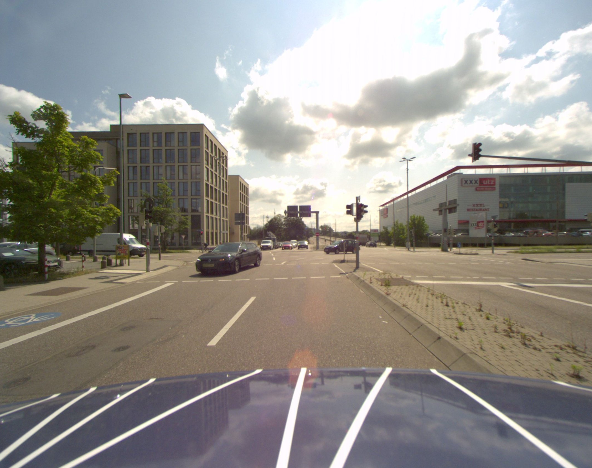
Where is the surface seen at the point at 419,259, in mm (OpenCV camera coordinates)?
(9464, 1943, 18820)

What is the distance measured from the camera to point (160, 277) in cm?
1214

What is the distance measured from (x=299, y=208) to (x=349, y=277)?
28.9m

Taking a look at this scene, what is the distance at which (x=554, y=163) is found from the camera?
1223cm

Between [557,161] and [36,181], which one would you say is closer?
[36,181]

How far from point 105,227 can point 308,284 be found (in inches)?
428

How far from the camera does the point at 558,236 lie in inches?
1579

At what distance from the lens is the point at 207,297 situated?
7.47 meters

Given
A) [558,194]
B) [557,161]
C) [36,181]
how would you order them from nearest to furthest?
[36,181]
[557,161]
[558,194]

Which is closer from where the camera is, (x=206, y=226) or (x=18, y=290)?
(x=18, y=290)

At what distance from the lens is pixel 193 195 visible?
2156 inches

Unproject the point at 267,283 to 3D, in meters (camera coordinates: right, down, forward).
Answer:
(-1.07, 1.86, 9.48)

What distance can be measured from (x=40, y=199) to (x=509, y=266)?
23.4 metres

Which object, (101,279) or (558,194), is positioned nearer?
(101,279)

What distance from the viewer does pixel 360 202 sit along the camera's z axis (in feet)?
38.7

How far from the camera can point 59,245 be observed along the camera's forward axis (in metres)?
10.9

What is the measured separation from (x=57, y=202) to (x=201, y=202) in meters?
45.5

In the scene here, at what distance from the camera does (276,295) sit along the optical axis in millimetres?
7505

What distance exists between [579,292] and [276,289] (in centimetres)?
945

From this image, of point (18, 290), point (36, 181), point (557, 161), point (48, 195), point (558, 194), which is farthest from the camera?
point (558, 194)

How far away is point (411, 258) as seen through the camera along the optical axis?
19824 mm

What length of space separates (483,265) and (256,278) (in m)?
13.8

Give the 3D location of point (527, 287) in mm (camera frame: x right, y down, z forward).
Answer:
(7953, 1811, 8294)
